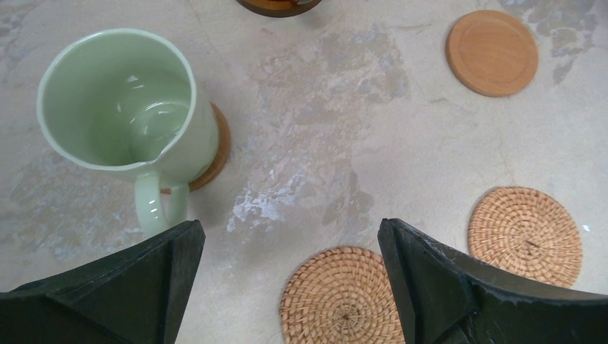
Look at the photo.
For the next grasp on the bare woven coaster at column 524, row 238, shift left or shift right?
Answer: Right.
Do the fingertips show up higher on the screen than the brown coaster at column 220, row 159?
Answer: No.
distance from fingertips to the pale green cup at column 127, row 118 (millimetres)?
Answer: Approximately 178 mm.
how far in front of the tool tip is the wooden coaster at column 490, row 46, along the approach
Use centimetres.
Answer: Approximately 21.1 cm.
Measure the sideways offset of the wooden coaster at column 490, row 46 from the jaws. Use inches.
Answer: Right: 7.3 in.
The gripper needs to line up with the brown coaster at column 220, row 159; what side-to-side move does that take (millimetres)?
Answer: Left: 67 mm.
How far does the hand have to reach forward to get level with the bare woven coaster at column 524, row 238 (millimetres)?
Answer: Approximately 55 mm.
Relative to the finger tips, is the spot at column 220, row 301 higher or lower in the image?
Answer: Lower.
